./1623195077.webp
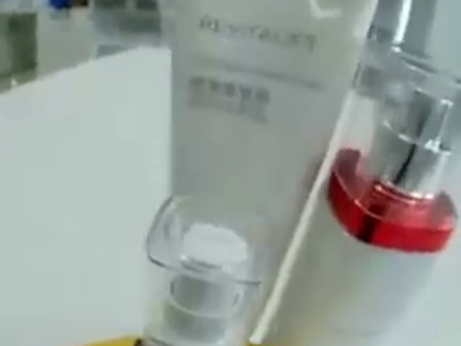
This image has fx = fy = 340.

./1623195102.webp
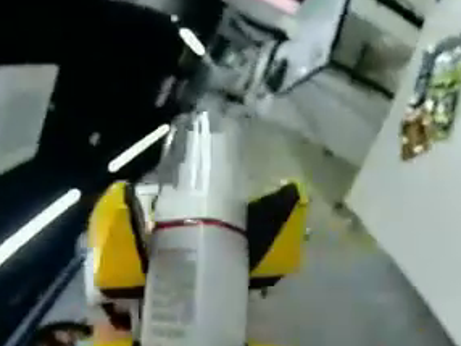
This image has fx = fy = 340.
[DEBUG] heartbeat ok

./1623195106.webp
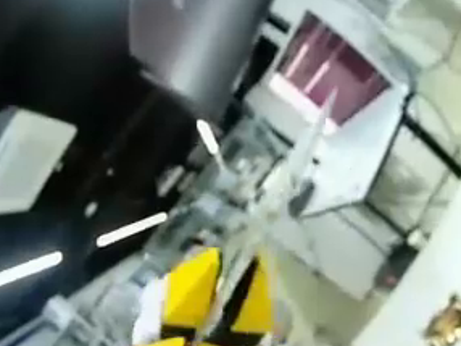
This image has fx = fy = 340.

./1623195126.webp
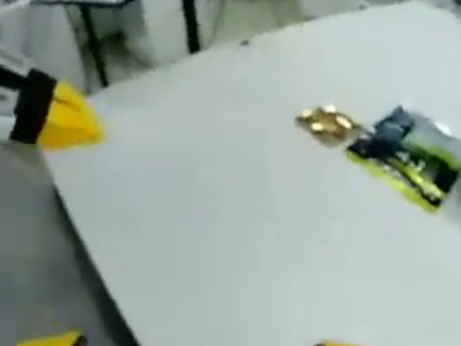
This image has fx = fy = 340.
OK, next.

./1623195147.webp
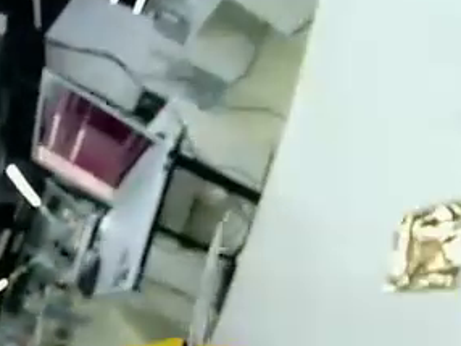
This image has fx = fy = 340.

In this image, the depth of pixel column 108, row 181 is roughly 70.7 cm.
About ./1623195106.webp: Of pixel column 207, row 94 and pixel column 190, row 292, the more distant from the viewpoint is pixel column 207, row 94.
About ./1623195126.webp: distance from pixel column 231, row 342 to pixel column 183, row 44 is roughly 208.5 cm
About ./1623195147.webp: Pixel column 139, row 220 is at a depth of 53.2 cm.
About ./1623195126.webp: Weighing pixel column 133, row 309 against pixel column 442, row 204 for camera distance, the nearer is pixel column 133, row 309.
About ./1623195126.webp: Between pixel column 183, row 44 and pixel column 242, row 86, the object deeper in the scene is pixel column 183, row 44.
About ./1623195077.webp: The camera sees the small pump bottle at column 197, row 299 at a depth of 7.6 cm.
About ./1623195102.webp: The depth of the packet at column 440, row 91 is 35.3 cm.
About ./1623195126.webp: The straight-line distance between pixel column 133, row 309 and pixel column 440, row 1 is 219.8 cm.
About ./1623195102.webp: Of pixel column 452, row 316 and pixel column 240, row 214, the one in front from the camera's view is pixel column 240, row 214.
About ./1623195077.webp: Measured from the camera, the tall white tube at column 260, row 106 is 8.9 cm away.
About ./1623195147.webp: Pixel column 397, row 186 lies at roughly 27.5 cm from the camera.
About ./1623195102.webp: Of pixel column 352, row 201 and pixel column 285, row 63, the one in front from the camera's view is pixel column 352, row 201.
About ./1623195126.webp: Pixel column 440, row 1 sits 156.1 cm from the camera.
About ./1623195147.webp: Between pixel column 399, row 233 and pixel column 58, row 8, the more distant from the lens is pixel column 58, row 8.
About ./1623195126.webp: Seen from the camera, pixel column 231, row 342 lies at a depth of 20.4 cm.
